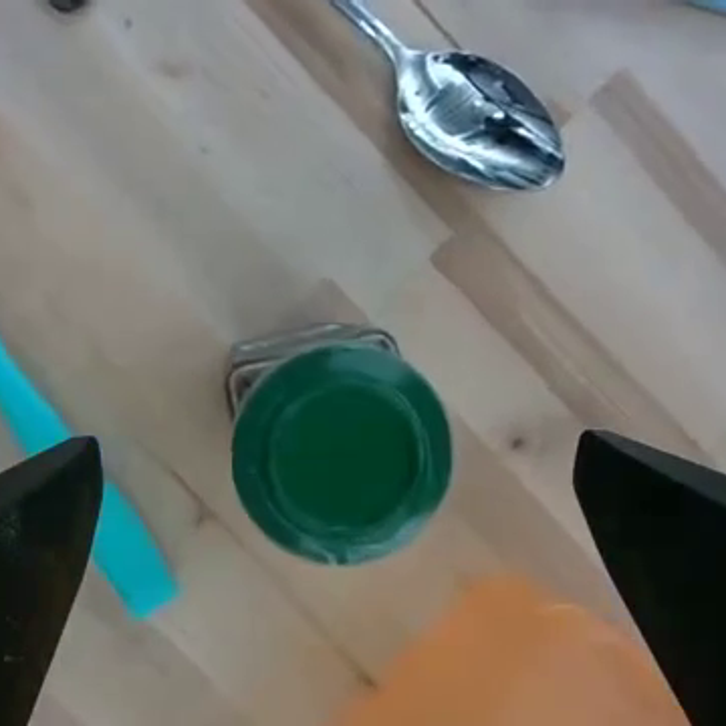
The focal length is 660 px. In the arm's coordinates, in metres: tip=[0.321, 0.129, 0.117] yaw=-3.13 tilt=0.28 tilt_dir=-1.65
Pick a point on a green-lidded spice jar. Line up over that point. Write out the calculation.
Green-lidded spice jar: at (341, 452)
Where the gripper would land: (343, 444)
Gap right in the image ~ 0.000 m
Gap up in the image ~ -0.002 m
Image right, in the arm's axes = (cos(yaw), sin(yaw)) = (cos(-3.13), sin(-3.13)) = (-1.000, -0.012)
Image up, in the arm's axes = (-sin(yaw), cos(yaw)) = (0.012, -1.000)
Move = gap right * image right + gap up * image up = 0.000 * (-1.000, -0.012) + (-0.002) * (0.012, -1.000) = (0.000, 0.002) m
Goal = tip + move = (0.321, 0.129) + (0.000, 0.002) = (0.321, 0.131) m
Distance to move = sqrt(0.000**2 + 0.002**2) = 0.002 m
Lined up before moving (within 0.02 m)? 0.002 < 0.02, so yes
